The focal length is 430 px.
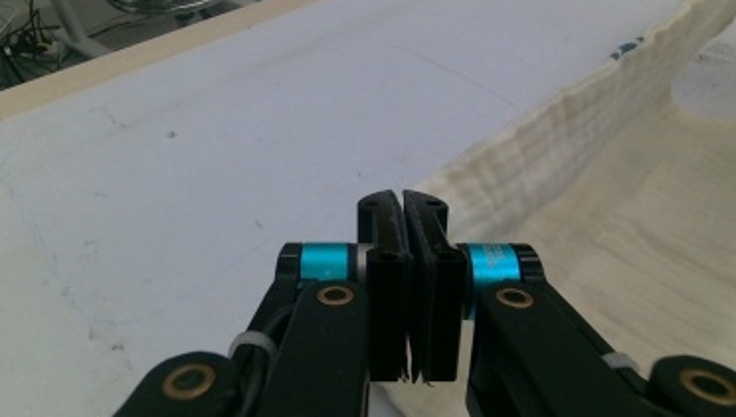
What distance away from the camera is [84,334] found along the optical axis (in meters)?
0.182

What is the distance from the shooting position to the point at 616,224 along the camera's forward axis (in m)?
0.236

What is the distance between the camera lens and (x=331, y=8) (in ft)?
1.331

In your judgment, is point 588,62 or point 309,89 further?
point 588,62

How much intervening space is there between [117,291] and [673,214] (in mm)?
294

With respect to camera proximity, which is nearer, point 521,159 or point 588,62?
point 521,159

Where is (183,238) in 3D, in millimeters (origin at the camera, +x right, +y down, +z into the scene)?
(-97, 16, 220)

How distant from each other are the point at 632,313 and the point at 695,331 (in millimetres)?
26

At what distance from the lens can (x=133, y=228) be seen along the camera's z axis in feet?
0.735

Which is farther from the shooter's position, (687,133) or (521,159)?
(687,133)

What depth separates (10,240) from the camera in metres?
0.216

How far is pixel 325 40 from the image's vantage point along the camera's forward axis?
0.363 meters

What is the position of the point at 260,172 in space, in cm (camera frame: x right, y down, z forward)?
(-6.5, -2.1, 25.6)

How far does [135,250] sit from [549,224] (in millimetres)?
216

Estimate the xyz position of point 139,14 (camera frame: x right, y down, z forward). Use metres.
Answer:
(-0.516, -0.438, 0.942)

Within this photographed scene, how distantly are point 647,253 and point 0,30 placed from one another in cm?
181.9

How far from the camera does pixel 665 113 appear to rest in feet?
0.984

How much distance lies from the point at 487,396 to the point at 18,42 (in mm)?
1865

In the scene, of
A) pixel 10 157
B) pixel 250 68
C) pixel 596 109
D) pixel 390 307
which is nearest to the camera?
pixel 390 307

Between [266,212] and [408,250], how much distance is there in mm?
159

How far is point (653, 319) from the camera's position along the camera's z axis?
198mm

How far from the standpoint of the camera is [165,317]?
19.0 cm

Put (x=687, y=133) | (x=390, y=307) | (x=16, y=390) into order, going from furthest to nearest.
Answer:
(x=687, y=133) > (x=16, y=390) > (x=390, y=307)
